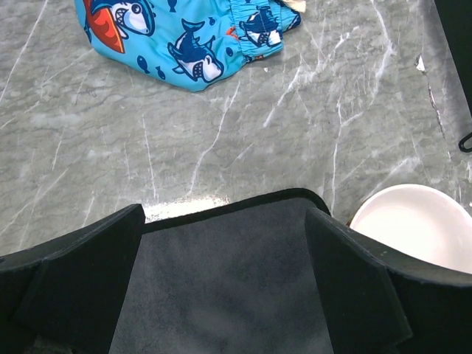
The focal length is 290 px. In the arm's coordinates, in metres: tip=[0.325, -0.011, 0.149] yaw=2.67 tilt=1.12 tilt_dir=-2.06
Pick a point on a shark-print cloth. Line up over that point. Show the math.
Shark-print cloth: at (189, 43)
Where the gripper would land: (223, 229)
Gap right in the image: about -0.040 m
Gap up in the image: about 0.186 m
Image right, in the arm's axes = (cos(yaw), sin(yaw)) = (cos(2.67), sin(2.67)) = (-0.891, 0.454)
Image up, in the arm's axes = (-sin(yaw), cos(yaw)) = (-0.454, -0.891)
Move = gap right * image right + gap up * image up = -0.040 * (-0.891, 0.454) + 0.186 * (-0.454, -0.891) = (-0.049, -0.184) m
Goal = tip + move = (0.325, -0.011) + (-0.049, -0.184) = (0.276, -0.195) m
Length of the move = sqrt((-0.049)^2 + (-0.184)^2) = 0.190 m
Lined up before moving (within 0.02 m)? 0.190 >= 0.02, so no
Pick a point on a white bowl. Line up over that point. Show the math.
White bowl: at (414, 219)
Where the gripper would land: (223, 229)
Gap right in the image: about 0.173 m
Gap up in the image: about 0.011 m
Image right, in the arm's axes = (cos(yaw), sin(yaw)) = (cos(2.67), sin(2.67)) = (-0.891, 0.454)
Image up, in the arm's axes = (-sin(yaw), cos(yaw)) = (-0.454, -0.891)
Move = gap right * image right + gap up * image up = 0.173 * (-0.891, 0.454) + 0.011 * (-0.454, -0.891) = (-0.159, 0.069) m
Goal = tip + move = (0.325, -0.011) + (-0.159, 0.069) = (0.166, 0.058) m
Length of the move = sqrt((-0.159)^2 + 0.069^2) = 0.173 m
Lined up before moving (within 0.02 m)? 0.173 >= 0.02, so no
